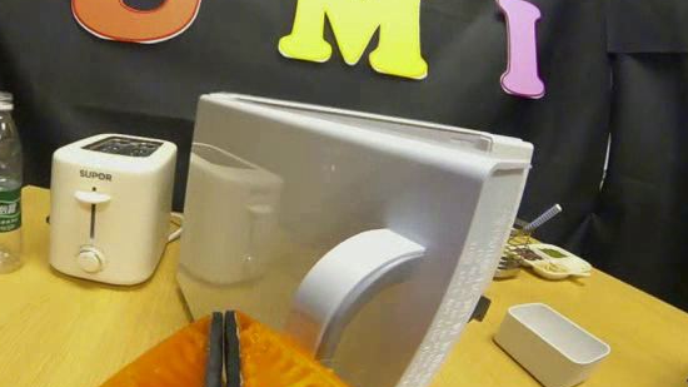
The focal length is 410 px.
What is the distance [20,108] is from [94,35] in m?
0.22

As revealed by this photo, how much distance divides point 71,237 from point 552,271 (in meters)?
0.72

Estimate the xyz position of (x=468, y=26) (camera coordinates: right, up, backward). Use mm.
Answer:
(321, 423, -849)

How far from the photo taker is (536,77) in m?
0.91

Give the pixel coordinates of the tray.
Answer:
[551,345]

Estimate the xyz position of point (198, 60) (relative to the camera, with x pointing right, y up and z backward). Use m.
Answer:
(-0.266, 0.281, -0.671)

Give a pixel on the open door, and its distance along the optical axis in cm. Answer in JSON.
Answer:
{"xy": [389, 209], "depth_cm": 15.4}

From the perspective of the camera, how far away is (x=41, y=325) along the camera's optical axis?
265 millimetres

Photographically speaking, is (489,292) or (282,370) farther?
(489,292)

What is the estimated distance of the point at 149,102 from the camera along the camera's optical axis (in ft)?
2.14

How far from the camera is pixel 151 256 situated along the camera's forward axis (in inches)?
15.99

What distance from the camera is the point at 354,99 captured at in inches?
31.49

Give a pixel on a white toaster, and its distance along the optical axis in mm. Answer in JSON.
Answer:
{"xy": [110, 207], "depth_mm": 342}

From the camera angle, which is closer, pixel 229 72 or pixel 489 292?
pixel 489 292

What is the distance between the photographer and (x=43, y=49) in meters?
0.54

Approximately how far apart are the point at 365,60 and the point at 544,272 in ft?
1.92

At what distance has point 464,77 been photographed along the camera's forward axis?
85.1cm

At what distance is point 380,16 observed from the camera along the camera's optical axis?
0.78 m

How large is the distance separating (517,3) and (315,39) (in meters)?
0.57

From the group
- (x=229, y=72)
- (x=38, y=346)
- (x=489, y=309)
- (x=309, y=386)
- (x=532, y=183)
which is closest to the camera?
(x=309, y=386)
